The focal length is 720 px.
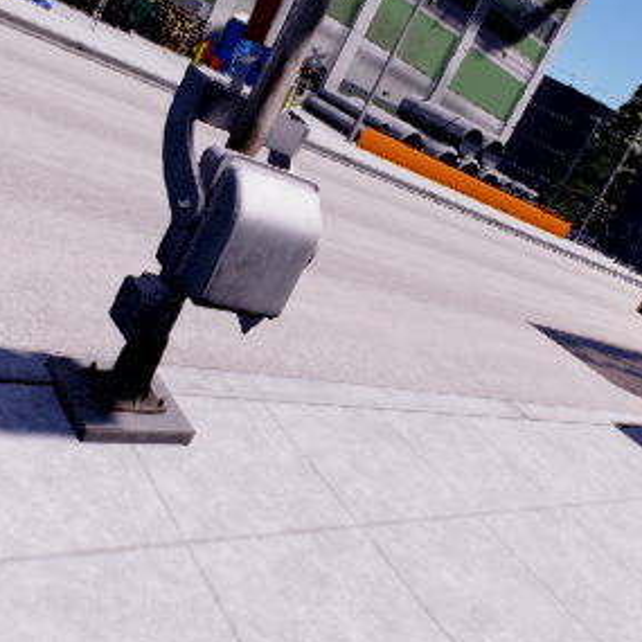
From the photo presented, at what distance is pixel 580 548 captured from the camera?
18.8ft

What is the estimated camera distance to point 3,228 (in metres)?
6.57

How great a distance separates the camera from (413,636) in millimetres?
3872

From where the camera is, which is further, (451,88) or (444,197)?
(451,88)

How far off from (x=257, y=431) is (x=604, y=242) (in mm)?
65731

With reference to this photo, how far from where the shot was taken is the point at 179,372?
5.10 metres

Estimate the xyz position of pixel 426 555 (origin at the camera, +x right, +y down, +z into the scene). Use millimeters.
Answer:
(664, 1410, 4601)

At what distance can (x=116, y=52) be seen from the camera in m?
20.0

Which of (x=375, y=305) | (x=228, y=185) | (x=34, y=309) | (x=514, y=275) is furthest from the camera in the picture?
(x=514, y=275)

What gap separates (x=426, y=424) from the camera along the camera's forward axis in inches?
255

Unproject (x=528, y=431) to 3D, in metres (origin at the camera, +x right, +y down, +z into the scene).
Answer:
(2.19, 1.12, 7.63)

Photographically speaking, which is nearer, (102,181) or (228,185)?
(228,185)

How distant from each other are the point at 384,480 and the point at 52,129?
7828 millimetres

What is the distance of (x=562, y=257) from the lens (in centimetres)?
3395

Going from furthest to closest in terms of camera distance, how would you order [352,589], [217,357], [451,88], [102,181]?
[451,88] > [102,181] > [217,357] > [352,589]

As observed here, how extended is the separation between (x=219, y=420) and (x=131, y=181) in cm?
605

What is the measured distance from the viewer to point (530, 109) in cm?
6978

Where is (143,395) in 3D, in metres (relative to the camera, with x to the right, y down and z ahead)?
(-1.02, 0.41, 4.33)

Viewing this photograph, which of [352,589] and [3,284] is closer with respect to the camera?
[352,589]

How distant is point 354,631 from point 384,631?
0.62ft

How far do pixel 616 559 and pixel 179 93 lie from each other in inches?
191

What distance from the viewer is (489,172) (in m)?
41.0

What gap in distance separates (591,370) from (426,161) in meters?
22.0
